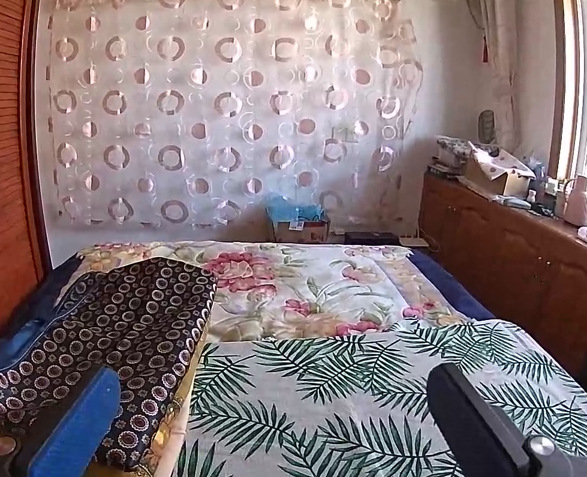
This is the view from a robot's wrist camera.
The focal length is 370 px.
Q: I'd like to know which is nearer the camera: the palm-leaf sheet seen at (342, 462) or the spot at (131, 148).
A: the palm-leaf sheet seen at (342, 462)
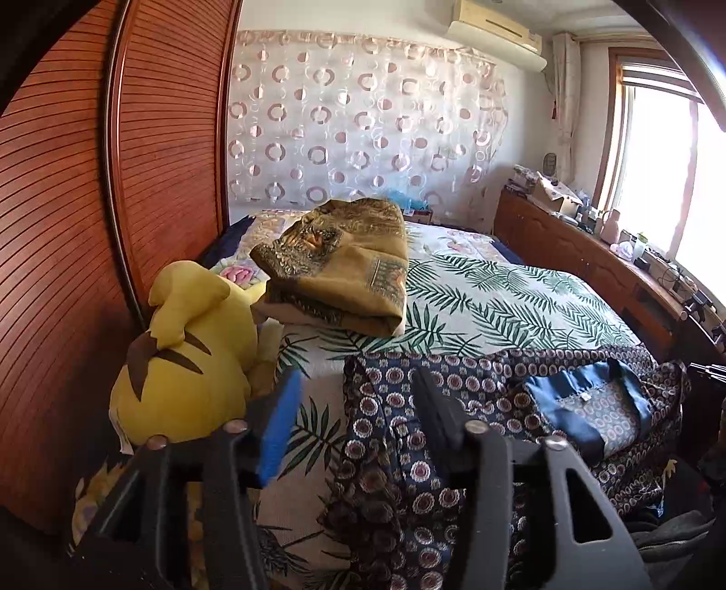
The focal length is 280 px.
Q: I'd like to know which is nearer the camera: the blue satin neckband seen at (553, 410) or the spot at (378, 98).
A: the blue satin neckband seen at (553, 410)
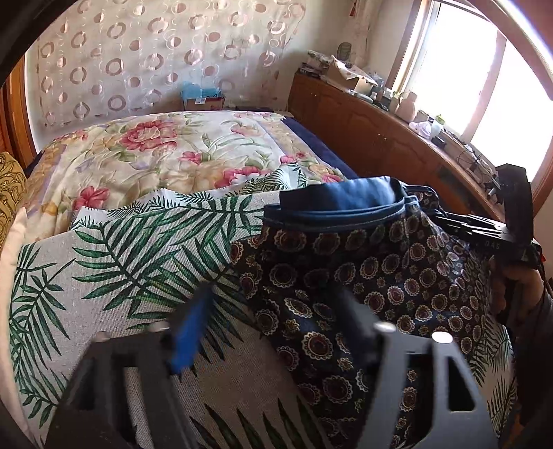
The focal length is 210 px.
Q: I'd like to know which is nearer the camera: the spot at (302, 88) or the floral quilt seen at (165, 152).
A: the floral quilt seen at (165, 152)
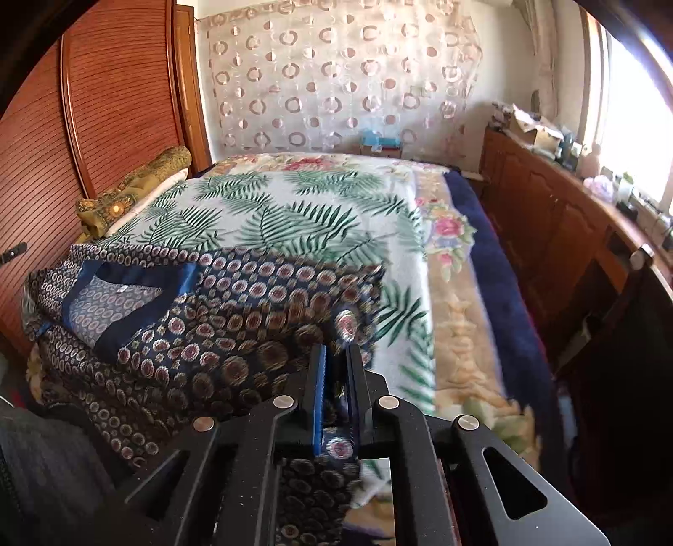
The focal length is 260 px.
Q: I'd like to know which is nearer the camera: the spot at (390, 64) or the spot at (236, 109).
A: the spot at (390, 64)
